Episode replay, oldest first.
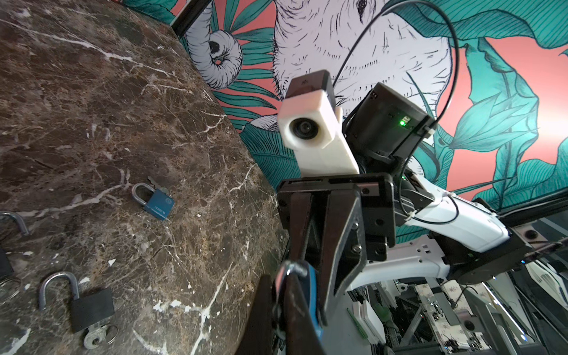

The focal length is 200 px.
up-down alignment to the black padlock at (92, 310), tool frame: 125 mm down
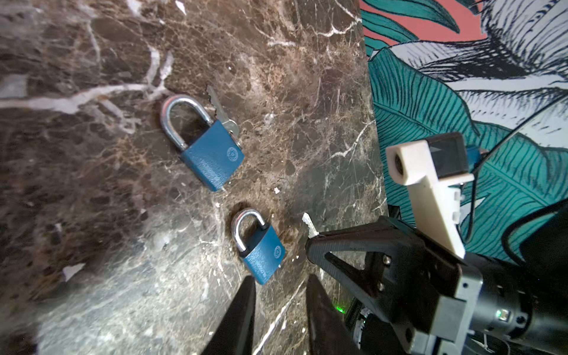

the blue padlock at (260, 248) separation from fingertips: 79 mm
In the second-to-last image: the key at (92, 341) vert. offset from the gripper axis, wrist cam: 149 mm down
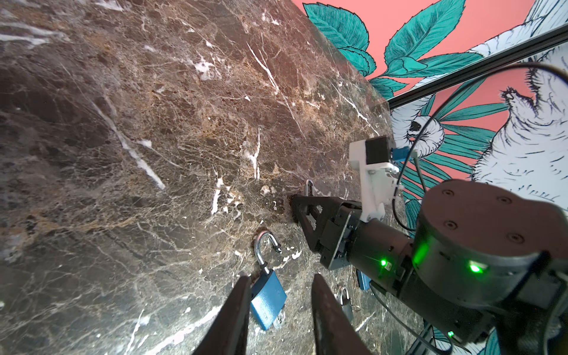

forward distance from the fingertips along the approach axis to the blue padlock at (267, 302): 78 mm
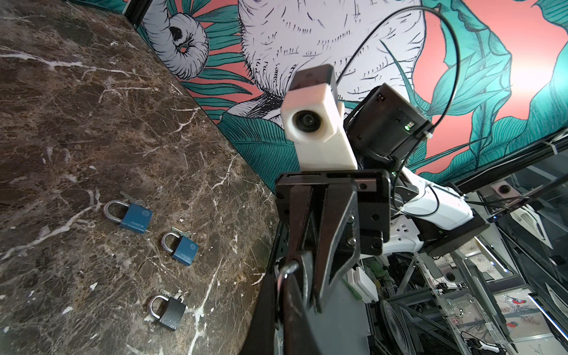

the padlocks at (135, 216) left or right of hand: left
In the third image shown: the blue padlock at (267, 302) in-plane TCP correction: 10 mm left; 138 mm down
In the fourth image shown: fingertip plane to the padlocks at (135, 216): 191 mm
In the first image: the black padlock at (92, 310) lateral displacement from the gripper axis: 190 mm left
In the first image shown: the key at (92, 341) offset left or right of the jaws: 188 mm left
